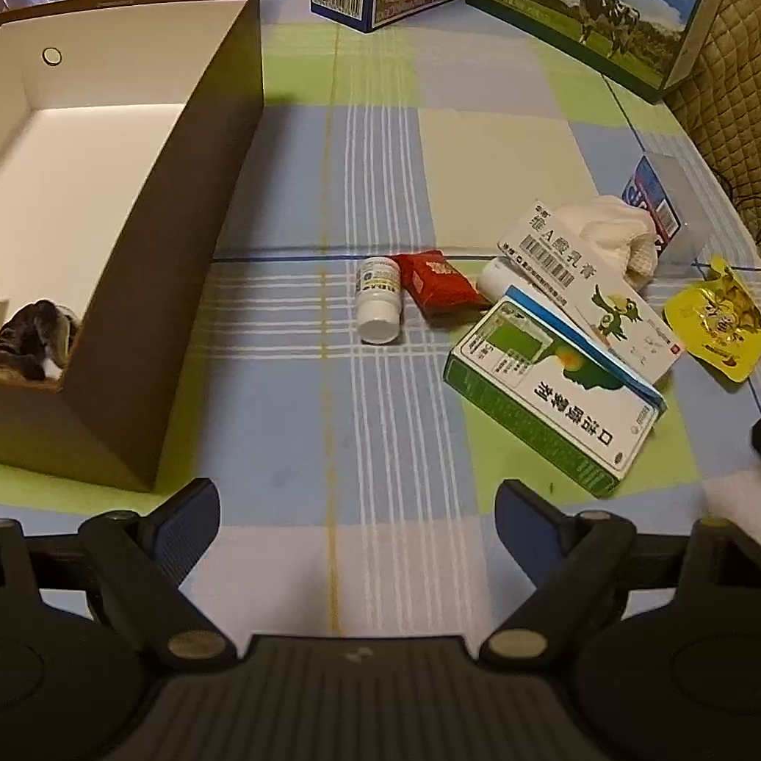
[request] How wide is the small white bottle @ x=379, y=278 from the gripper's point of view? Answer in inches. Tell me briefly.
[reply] Roughly 1.0 inches.
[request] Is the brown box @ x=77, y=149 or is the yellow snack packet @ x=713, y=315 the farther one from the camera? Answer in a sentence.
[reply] It's the brown box.
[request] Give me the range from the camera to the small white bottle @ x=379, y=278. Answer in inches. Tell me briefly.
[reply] Close to 12.3 inches.
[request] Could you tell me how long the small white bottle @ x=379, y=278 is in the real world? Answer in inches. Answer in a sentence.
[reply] It comes to about 2.1 inches.
